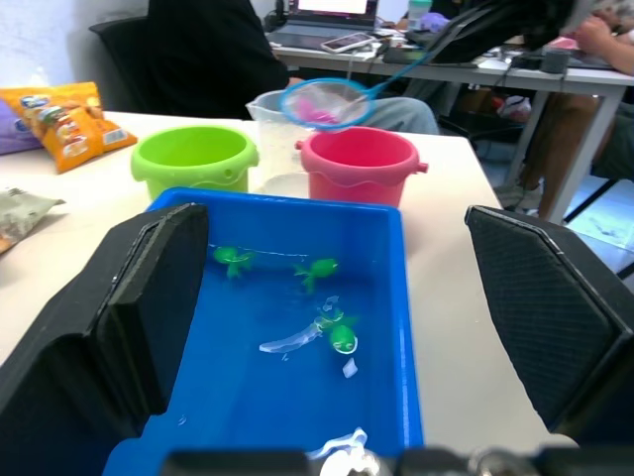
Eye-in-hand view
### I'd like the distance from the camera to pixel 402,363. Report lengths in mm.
Close to 184 millimetres.

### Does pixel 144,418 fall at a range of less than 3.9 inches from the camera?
yes

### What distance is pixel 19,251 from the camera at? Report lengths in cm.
Close to 36.9 centimetres.

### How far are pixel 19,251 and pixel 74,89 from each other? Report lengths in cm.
Straight line: 30.1 centimetres.

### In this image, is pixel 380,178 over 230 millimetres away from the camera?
yes

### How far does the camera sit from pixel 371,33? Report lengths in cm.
About 129.6 centimetres.

